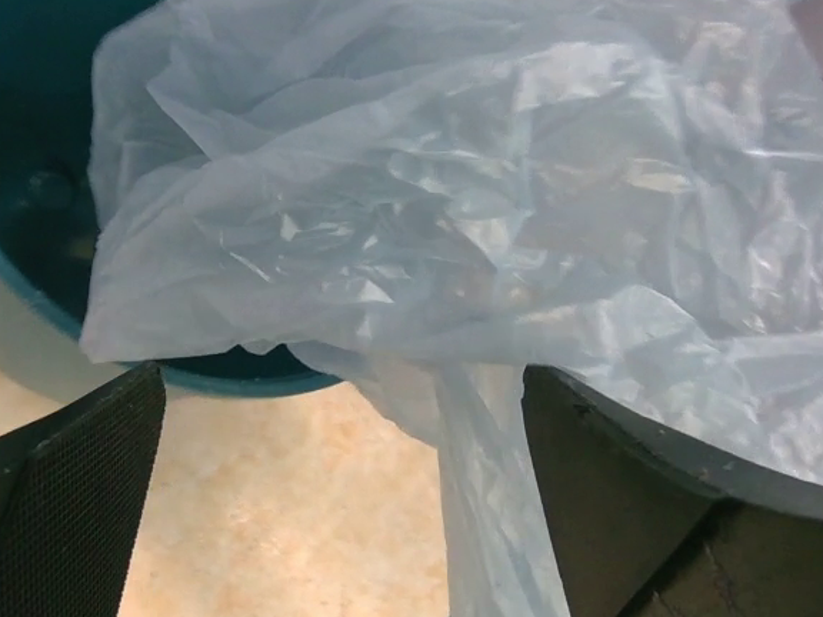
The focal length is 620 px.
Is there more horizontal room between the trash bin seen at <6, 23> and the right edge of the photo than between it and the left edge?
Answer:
yes
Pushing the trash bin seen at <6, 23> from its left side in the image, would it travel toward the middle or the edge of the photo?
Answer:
the middle
